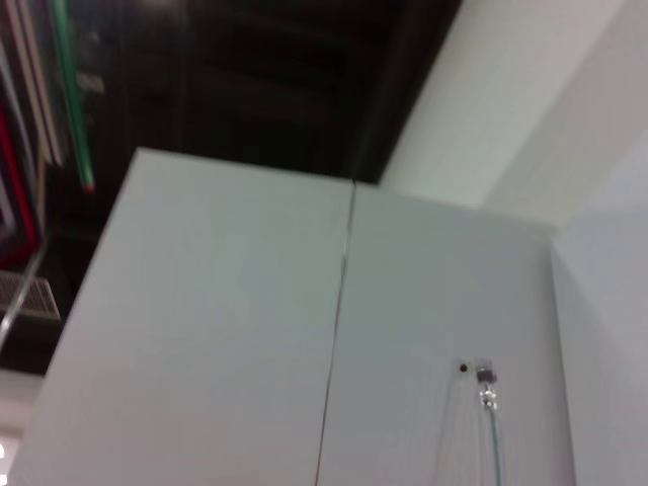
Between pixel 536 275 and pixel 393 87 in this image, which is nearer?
pixel 536 275

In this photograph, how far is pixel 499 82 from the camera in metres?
2.44

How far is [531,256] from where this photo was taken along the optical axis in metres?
1.16

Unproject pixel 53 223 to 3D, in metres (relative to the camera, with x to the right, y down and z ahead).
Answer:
(-2.070, -0.160, 4.609)

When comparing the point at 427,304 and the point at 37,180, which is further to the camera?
the point at 37,180

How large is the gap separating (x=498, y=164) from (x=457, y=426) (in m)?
1.56

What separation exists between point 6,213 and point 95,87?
0.95 meters

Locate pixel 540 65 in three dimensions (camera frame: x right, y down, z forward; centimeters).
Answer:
(72.1, -61.9, 213.2)

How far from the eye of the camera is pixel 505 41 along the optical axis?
243.3 cm

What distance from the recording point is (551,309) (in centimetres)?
110.4

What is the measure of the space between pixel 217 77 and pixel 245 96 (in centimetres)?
21.3

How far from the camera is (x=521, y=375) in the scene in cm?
102.6

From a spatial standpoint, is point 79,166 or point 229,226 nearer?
point 229,226

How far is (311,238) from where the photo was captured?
108.7cm

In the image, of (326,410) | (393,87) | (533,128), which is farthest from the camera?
(393,87)

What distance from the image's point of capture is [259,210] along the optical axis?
1.10 metres

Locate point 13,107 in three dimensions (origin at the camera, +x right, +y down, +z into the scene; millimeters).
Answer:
(-1935, -836, 3777)

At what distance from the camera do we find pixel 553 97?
2022mm

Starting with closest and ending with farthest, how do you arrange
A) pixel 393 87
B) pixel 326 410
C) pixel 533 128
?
1. pixel 326 410
2. pixel 533 128
3. pixel 393 87

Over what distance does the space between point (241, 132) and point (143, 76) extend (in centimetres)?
71.1

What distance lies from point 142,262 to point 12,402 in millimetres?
3726

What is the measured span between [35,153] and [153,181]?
3.45m

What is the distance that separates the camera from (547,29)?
6.935 ft
